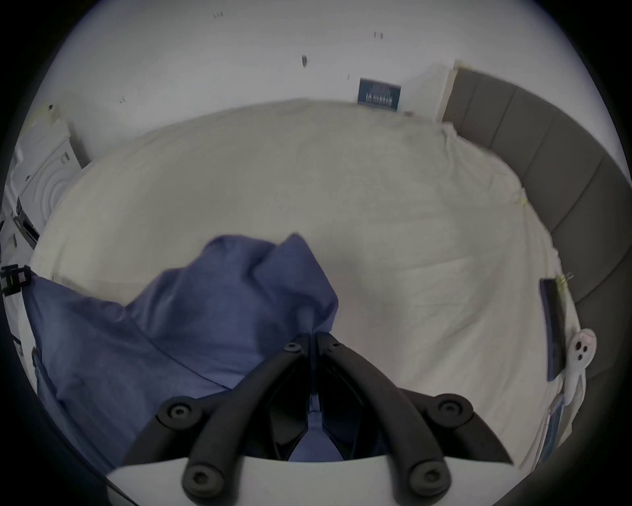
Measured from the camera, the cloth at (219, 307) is 13.4 cm away.
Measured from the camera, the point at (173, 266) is 15.7 cm away.
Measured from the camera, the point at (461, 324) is 13.2 cm away.
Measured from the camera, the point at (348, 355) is 7.5 cm away.
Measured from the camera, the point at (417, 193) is 22.2 cm away.
